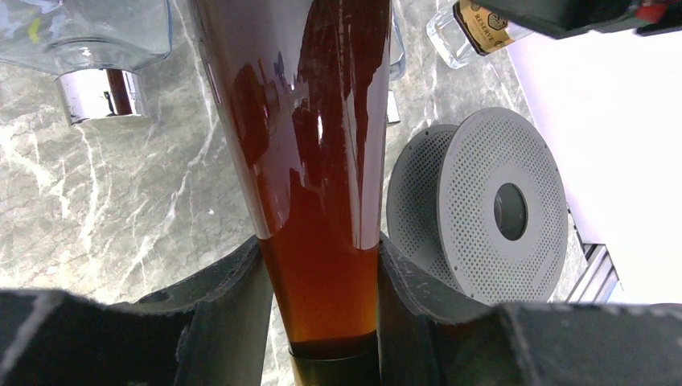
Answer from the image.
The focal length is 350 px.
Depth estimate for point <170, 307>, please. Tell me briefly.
Point <170, 307> lies at roughly 6.5 centimeters from the camera.
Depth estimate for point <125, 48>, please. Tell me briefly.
Point <125, 48> lies at roughly 15.6 centimeters from the camera.
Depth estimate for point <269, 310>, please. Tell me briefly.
Point <269, 310> lies at roughly 12.5 centimeters from the camera.
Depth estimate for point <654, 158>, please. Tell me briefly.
Point <654, 158> lies at roughly 45.0 centimeters from the camera.
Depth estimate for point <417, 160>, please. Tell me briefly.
Point <417, 160> lies at roughly 35.2 centimeters from the camera.
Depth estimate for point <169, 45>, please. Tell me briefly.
Point <169, 45> lies at roughly 18.0 centimeters from the camera.
